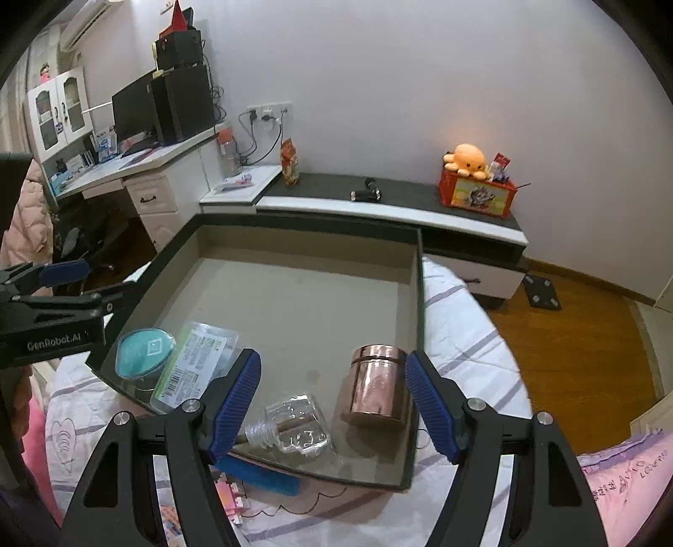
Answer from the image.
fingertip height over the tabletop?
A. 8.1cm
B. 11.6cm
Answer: A
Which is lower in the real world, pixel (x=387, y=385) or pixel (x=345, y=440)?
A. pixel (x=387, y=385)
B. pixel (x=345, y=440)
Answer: B
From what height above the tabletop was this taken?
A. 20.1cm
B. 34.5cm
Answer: A
